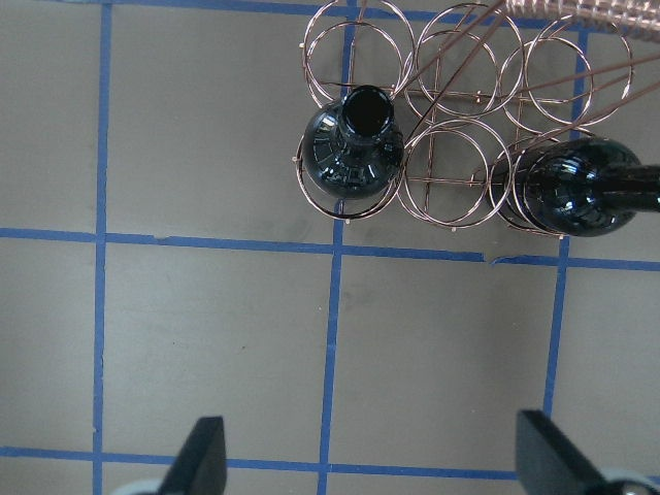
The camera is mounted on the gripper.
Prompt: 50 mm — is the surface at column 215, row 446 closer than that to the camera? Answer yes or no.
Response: No

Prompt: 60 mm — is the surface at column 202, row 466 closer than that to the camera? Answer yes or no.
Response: No

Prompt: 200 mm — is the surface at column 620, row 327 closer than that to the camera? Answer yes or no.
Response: No

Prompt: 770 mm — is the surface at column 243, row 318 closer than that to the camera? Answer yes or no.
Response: Yes

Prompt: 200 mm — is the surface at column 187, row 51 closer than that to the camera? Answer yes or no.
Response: No

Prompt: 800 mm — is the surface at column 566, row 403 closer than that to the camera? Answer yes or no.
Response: Yes

